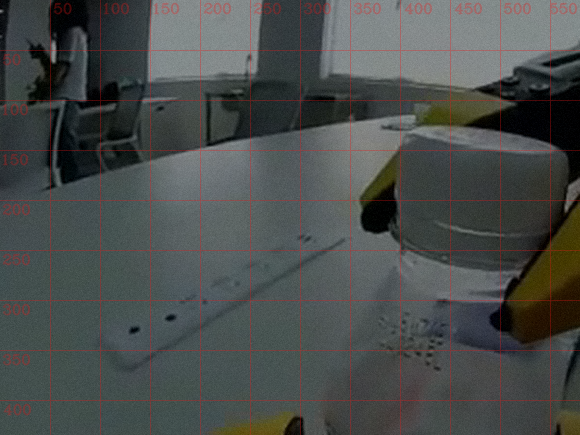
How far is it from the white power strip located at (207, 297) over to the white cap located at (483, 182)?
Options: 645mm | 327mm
327mm
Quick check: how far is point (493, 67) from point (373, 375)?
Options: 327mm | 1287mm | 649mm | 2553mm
2553mm
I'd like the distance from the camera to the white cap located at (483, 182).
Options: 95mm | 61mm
61mm
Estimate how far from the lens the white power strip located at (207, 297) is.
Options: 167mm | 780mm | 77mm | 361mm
361mm
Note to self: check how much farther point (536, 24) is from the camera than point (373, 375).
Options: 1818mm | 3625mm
1818mm
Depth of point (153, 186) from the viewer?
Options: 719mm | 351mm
719mm
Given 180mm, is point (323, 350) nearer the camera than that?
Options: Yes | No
No
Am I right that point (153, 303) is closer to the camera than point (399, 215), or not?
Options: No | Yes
No
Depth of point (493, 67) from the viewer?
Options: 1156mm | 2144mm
2144mm
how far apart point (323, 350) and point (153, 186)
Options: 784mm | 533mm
533mm
